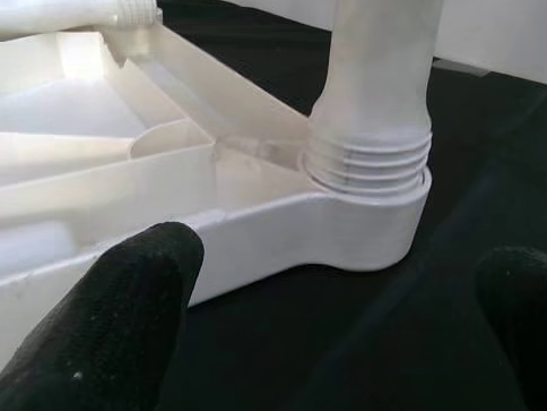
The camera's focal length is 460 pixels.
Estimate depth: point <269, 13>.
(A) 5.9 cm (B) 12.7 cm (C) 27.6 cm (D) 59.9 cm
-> D
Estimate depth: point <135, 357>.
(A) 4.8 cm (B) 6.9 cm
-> B
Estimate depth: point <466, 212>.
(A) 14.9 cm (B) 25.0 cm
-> B
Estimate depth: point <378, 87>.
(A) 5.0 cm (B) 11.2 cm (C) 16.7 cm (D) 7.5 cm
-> C
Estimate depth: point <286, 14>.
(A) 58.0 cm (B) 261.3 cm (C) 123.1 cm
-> A
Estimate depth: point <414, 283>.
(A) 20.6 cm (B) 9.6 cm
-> A
